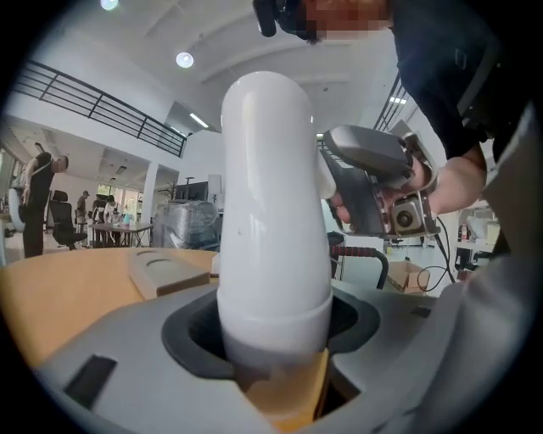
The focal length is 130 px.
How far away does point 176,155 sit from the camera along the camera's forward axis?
4.23 meters

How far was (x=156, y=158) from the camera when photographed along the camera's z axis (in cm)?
346.4

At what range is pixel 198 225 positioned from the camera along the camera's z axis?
141.1 centimetres

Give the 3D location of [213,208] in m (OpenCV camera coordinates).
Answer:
(-0.788, -0.075, 1.660)

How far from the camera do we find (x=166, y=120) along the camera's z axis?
15.366 ft

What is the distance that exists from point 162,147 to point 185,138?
121.6 centimetres

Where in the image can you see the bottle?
[271, 220]

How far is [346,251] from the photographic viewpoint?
1.909 feet

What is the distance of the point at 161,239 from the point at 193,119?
7.39m

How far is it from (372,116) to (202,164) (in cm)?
811.6

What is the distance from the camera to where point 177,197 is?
346.3 cm

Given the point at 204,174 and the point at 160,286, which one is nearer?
the point at 160,286

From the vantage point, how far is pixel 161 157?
3.65 meters

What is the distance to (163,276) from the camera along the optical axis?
23.1cm

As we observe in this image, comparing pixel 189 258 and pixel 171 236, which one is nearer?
pixel 189 258

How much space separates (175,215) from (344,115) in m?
8.16

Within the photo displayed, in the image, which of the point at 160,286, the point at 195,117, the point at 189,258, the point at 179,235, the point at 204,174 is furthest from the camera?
the point at 195,117

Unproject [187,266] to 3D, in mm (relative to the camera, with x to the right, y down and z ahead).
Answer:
(-251, 156, 327)
